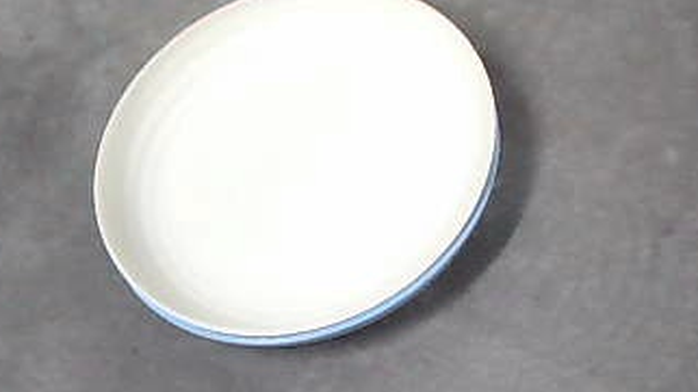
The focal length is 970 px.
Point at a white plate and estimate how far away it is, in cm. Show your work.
Position in the image: (298, 159)
Edge pixels: (111, 257), (484, 71)
Size in the image = √((484 - 111)² + (257 - 71)²) = 417 px
True size ≈ 20.3 cm
Distance = focal length · true size / size in the image = 970 · 20.3 / 417 = 47.2 cm
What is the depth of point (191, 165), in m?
0.520
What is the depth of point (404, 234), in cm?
46.2
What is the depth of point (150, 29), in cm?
59.4
